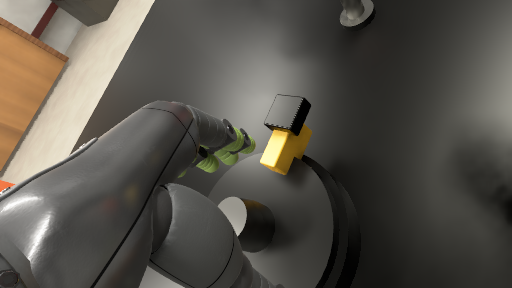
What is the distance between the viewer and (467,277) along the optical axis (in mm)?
224

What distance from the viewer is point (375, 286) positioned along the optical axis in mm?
257

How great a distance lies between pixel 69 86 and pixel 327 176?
470.8 centimetres

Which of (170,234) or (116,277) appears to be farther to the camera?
(170,234)

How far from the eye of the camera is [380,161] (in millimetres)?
299

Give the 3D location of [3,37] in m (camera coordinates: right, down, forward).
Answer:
(-3.410, -1.438, 3.987)

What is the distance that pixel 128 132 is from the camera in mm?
106

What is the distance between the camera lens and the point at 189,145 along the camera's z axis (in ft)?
0.404

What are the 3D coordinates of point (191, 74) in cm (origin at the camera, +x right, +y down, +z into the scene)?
(-12.8, -13.8, 58.8)

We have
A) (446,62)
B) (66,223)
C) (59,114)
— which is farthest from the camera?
(59,114)

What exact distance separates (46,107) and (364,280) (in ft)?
17.061

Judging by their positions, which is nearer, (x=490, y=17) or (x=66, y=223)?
(x=66, y=223)

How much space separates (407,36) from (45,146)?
429.7 cm

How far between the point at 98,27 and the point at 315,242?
5.221 metres

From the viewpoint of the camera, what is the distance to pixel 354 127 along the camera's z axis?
331 mm

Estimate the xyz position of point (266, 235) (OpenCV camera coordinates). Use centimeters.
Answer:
(1.0, 8.4, 27.2)

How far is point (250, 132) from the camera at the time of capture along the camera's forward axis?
0.424m

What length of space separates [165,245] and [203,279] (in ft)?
0.070

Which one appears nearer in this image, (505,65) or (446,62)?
(505,65)

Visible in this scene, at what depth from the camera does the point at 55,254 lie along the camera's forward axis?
64 mm

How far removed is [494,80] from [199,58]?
47.9 centimetres

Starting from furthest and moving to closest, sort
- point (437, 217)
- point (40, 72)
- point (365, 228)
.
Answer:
point (40, 72), point (365, 228), point (437, 217)

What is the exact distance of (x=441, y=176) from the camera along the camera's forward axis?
0.262 meters
